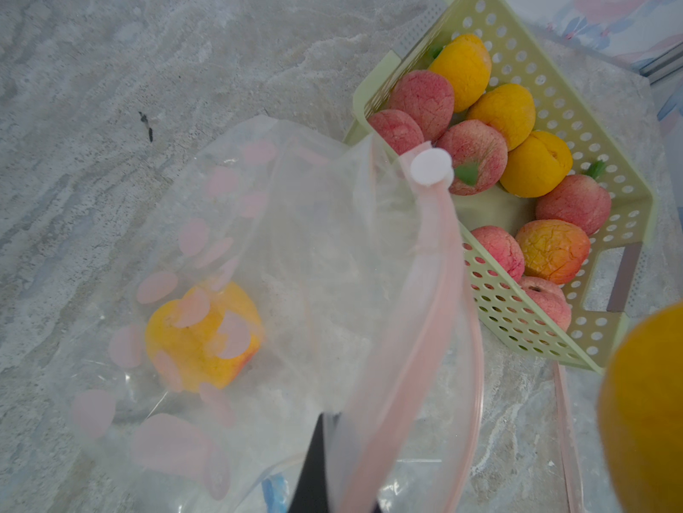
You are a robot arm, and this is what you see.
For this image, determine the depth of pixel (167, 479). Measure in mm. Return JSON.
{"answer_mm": 187}

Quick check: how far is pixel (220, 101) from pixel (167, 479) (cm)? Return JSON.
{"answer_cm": 26.8}

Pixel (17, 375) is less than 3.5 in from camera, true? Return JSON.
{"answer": false}

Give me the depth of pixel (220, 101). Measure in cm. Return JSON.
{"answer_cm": 24.3}

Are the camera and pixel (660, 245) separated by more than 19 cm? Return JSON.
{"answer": true}

